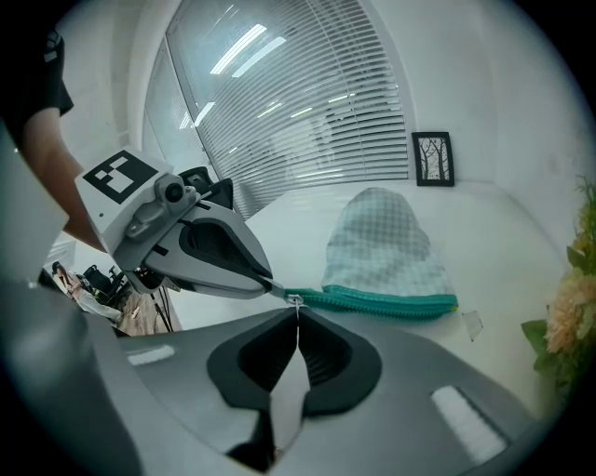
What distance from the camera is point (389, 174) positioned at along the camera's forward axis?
41.9 centimetres

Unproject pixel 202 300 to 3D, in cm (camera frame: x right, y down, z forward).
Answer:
(-17.8, 12.0, 22.0)

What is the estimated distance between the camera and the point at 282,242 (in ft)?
1.00

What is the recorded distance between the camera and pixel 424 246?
0.481ft

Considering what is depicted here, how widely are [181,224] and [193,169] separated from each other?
2.346ft

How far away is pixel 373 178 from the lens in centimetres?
45.8

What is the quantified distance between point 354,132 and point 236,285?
55.3 cm

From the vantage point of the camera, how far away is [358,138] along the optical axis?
0.41 meters

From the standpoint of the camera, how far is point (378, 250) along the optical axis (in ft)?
0.54

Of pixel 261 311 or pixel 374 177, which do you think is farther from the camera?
pixel 374 177

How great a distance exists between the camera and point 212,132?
0.69 m

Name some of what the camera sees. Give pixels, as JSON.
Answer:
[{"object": "teal zip", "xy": [392, 301]}]

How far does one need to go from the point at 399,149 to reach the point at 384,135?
0.07 meters

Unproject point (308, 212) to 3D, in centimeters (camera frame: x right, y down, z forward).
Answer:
(3.1, -6.9, 39.4)

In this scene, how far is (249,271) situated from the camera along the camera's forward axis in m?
0.11

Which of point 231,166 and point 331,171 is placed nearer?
point 331,171

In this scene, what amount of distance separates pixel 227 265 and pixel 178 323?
223mm

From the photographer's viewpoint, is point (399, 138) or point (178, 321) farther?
point (399, 138)
